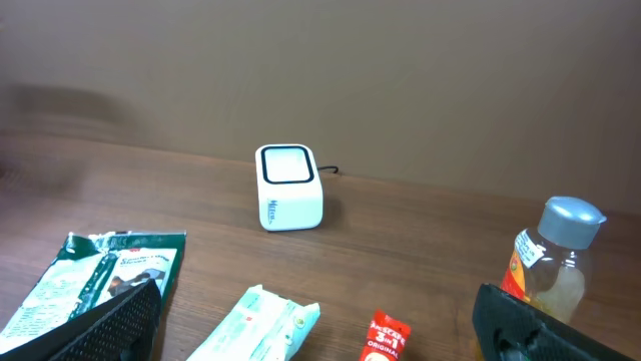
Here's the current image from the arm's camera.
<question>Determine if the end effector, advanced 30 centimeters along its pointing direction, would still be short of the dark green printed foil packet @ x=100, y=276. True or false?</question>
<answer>False.</answer>
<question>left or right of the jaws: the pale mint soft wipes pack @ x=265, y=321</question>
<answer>It's left for the pale mint soft wipes pack @ x=265, y=321.</answer>
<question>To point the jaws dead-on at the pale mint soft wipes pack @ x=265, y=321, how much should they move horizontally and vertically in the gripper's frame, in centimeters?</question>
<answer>In the tool frame, pointing the fingers straight at the pale mint soft wipes pack @ x=265, y=321 calls for a shift of 4.5 centimeters to the left and 15.3 centimeters down.</answer>
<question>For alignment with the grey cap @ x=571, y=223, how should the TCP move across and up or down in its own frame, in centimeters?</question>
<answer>The alignment correction needed for the grey cap @ x=571, y=223 in the gripper's own frame is 16.0 centimeters to the right and 3.8 centimeters down.</answer>
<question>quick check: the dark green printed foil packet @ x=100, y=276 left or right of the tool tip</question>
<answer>Left, no doubt.</answer>
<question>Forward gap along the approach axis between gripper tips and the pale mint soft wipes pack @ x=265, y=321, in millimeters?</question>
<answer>Something like 129 millimeters.</answer>
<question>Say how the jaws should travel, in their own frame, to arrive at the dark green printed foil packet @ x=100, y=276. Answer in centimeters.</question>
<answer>The TCP reaches the dark green printed foil packet @ x=100, y=276 after a tool-frame translation of 22.7 centimeters to the left, 16.0 centimeters down and 19.0 centimeters forward.</answer>
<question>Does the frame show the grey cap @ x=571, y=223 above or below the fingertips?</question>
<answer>The grey cap @ x=571, y=223 appears above the fingertips in the frame.</answer>
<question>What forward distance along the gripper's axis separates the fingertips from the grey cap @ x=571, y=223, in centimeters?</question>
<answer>10.3 centimeters along the approach axis.</answer>
